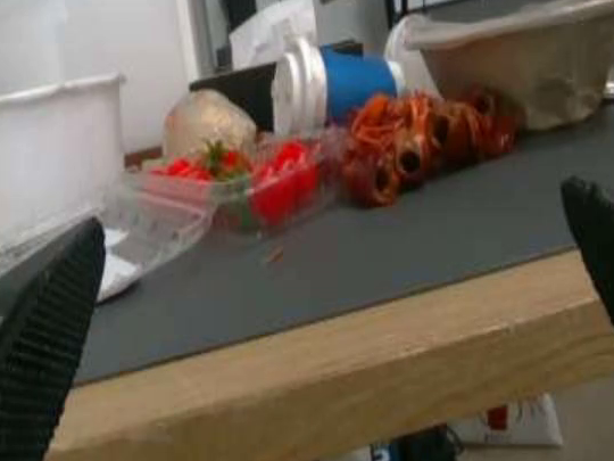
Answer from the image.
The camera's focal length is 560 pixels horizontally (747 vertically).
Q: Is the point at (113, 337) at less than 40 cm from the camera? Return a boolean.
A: true
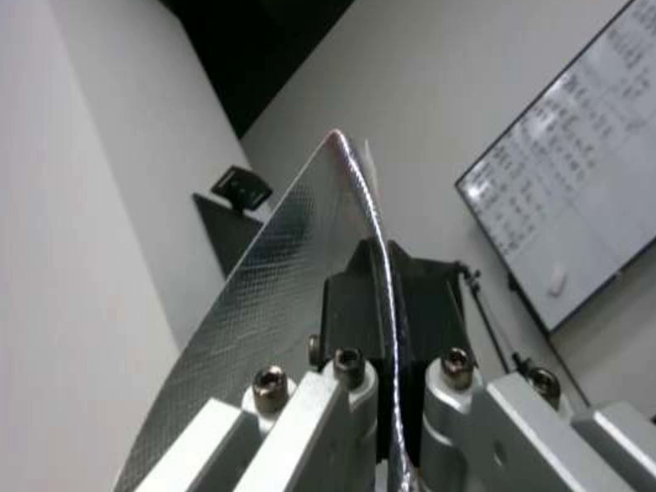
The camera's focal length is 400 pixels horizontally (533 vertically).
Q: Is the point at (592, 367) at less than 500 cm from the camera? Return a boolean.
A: true
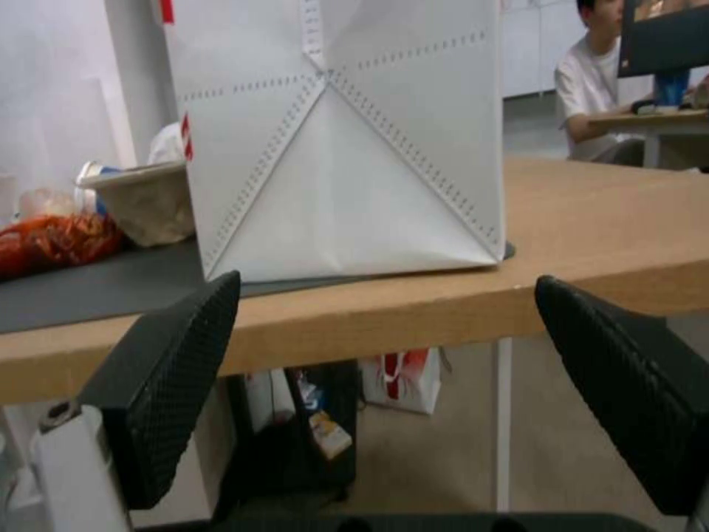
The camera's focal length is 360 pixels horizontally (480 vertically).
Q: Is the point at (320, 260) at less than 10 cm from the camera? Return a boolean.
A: false
